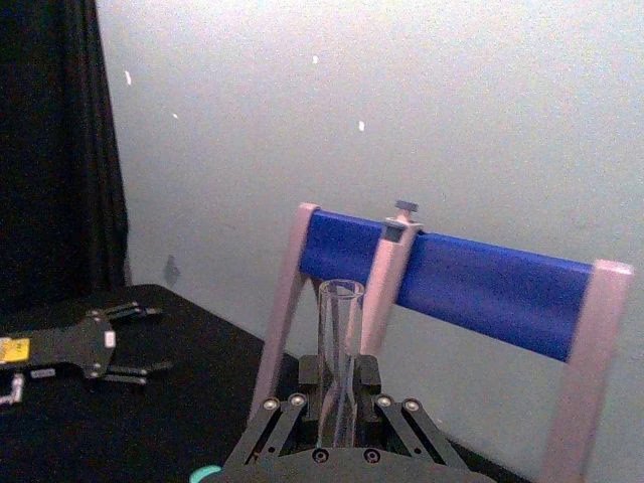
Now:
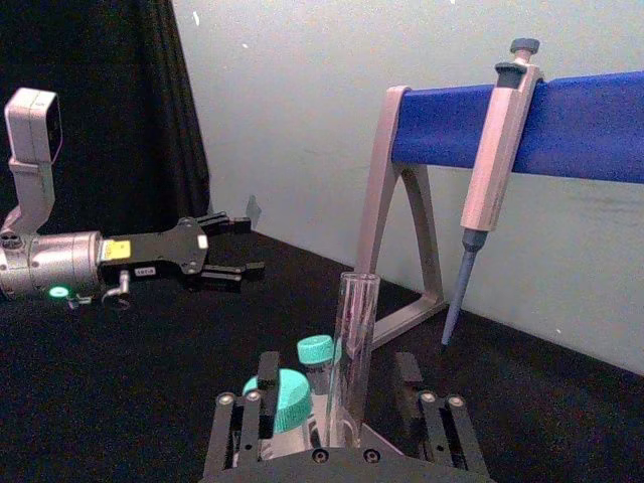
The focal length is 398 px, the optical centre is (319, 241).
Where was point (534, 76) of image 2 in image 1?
[413, 231]
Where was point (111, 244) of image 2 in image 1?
[6, 343]
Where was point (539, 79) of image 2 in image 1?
[418, 231]
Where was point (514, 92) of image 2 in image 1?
[396, 245]
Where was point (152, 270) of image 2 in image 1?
[51, 371]
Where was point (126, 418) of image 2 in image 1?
out of view
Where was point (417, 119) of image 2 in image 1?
[322, 238]
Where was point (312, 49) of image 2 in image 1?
[239, 135]
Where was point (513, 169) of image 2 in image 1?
[396, 302]
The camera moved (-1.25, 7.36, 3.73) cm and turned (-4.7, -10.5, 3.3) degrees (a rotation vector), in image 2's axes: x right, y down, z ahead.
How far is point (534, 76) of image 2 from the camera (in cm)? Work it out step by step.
Same point in image 1: (413, 231)
Lens distortion: small
Without the rotation = (413, 231) rotated by (4.7, 10.5, -3.3) degrees = (494, 188)
Parallax in y = 188 - 76 = 112 px
Pixels from centre = 188 - 241 = -53 px
Depth = (focal length × move down - pixels from centre × move ahead) / parallax = (398 × 7.36 - (-53) × 3.73) / 112 = (2929.28 - (-197.69)) / 112 = 3126.97 / 112 = 27.9 cm
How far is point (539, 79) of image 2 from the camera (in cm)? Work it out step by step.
Same point in image 1: (418, 231)
Lens distortion: small
Without the rotation = (418, 231) rotated by (4.7, 10.5, -3.3) degrees = (499, 188)
Parallax in y = 188 - 79 = 109 px
Pixels from centre = 188 - 241 = -53 px
Depth = (focal length × move down - pixels from centre × move ahead) / parallax = (398 × 7.36 - (-53) × 3.73) / 109 = (2929.28 - (-197.69)) / 109 = 3126.97 / 109 = 28.7 cm
